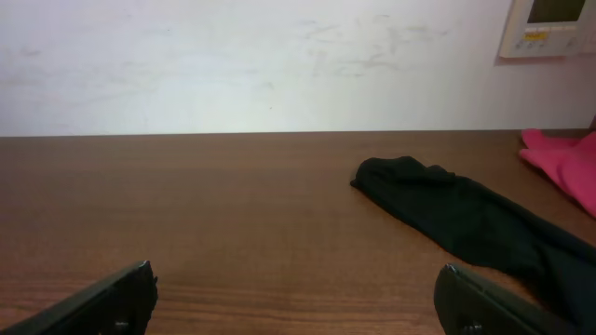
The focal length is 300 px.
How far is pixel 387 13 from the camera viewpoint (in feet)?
1.71

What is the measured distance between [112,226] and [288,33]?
41.8cm

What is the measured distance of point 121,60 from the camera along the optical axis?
0.58 meters

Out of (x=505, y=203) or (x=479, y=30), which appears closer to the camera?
(x=505, y=203)

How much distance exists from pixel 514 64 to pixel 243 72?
0.51 metres

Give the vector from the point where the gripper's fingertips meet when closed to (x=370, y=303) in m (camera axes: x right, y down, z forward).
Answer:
(0.069, 0.091, 0.182)

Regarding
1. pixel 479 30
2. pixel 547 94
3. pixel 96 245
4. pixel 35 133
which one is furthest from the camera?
pixel 35 133

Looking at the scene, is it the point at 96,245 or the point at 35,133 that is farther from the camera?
the point at 35,133

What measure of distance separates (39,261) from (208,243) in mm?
187

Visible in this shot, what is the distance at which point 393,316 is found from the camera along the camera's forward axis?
26.5 cm

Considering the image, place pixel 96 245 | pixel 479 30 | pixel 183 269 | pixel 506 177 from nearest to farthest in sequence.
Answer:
pixel 183 269
pixel 96 245
pixel 506 177
pixel 479 30

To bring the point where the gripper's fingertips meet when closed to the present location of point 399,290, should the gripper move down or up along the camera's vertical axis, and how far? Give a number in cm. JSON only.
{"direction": "down", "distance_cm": 8.4}

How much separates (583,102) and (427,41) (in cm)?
33.9

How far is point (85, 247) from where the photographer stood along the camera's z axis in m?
0.35

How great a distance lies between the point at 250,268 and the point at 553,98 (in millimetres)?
652

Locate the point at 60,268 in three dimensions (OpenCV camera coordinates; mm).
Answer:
(-256, 111, 326)

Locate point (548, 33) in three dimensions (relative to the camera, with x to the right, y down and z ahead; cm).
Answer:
(43.7, -23.1, 51.7)

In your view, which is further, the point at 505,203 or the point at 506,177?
the point at 506,177

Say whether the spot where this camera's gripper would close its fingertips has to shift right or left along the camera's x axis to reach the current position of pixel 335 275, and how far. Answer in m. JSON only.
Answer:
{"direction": "right", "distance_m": 0.041}

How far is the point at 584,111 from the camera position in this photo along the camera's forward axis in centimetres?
59.0

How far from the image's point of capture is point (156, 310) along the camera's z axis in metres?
0.28

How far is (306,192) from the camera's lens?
440 millimetres

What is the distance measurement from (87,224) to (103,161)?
192 millimetres

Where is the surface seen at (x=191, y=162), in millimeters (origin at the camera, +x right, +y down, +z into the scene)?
(-184, -8, 534)

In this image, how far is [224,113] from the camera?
0.62 metres

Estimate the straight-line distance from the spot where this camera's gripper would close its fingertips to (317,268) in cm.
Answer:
23.3

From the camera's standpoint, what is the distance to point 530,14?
50.5cm
